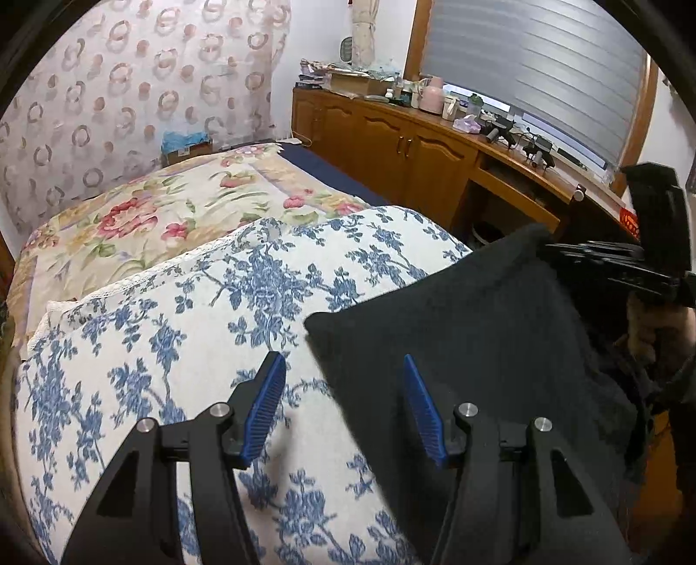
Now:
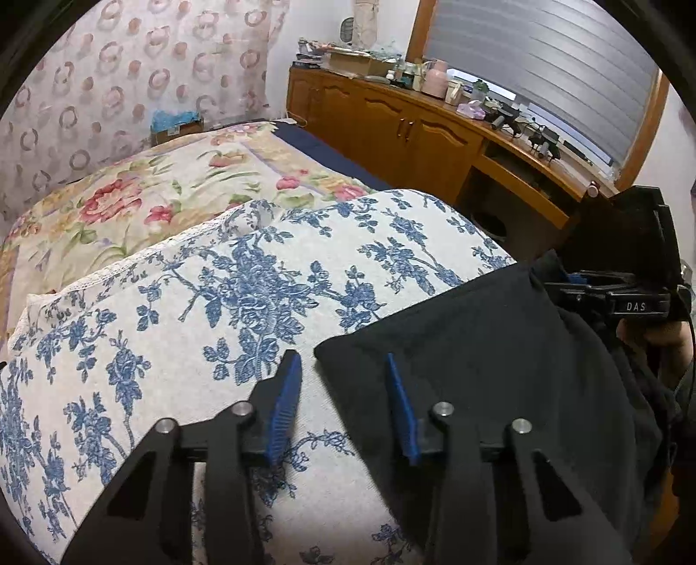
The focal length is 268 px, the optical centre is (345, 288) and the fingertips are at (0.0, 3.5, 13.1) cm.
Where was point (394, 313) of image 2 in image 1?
[369, 299]
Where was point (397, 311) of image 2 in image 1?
[371, 298]
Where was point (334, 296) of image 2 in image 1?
[324, 288]
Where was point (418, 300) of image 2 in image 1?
[389, 290]
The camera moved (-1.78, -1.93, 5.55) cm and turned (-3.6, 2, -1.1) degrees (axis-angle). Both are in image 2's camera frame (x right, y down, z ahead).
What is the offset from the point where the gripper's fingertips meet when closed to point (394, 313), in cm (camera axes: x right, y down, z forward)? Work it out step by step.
Same point in image 1: (369, 299)
Lens distortion: small
Corrected for the turn = (369, 299) rotated by (3.6, -2, 1.1) degrees = (360, 283)
Shift in x = 360 - 394 = -34 px
Pixels from centre = 360 - 345 = 15 px
Depth = (focal length * move right - pixels from centre * move ahead) / shift = (268 * (-1.78) - 15 * 5.55) / (-34) = (-477.04 - 83.25) / (-34) = -560.29 / (-34) = 16.5 cm
Right of the camera = (x - centre x) * depth / focal length = (394 - 345) * 16.5 / 268 = 3.0 cm
Down from the camera = (y - centre y) * depth / focal length = (313 - 288) * 16.5 / 268 = 1.5 cm
Offset = (right, down, depth) - fingertips = (3.0, 1.5, 16.5) - (0.0, 3.5, 13.1) = (3.0, -2.0, 3.4) cm
Would closing now pinch that exact spot? no
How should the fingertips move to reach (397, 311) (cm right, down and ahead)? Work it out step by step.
Same point in image 1: (371, 298)
Lens distortion: small
Corrected for the turn = (371, 298) rotated by (3.6, -2, 1.1) degrees = (362, 282)
Shift in x = 362 - 397 = -35 px
Pixels from centre = 362 - 345 = 17 px
Depth = (focal length * move right - pixels from centre * move ahead) / shift = (268 * (-1.78) - 17 * 5.55) / (-35) = (-477.04 - 94.35) / (-35) = -571.39 / (-35) = 16.3 cm
Right of the camera: about 3.3 cm
Down from the camera: about 1.5 cm
Offset = (right, down, depth) - fingertips = (3.3, 1.5, 16.3) - (0.0, 3.5, 13.1) = (3.3, -2.0, 3.2) cm
Would closing now pinch that exact spot? no
